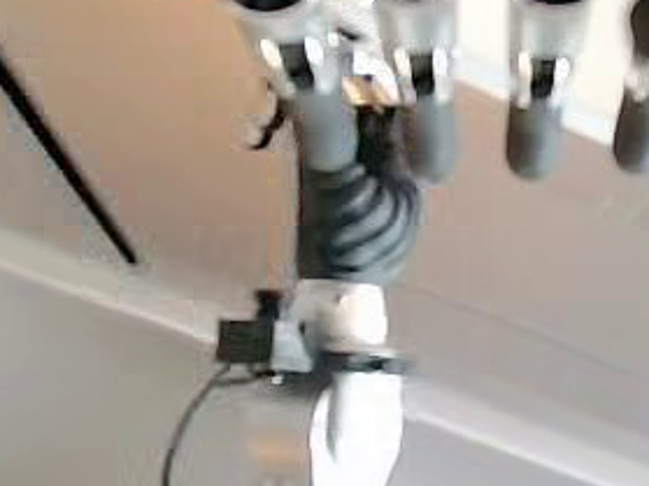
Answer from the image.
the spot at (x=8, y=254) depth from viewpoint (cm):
95.5
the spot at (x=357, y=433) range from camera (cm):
33.2
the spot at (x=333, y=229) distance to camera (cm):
35.5
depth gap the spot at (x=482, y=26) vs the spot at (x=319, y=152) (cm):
19.3
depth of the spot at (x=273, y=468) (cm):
33.3
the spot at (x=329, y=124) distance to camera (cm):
19.2
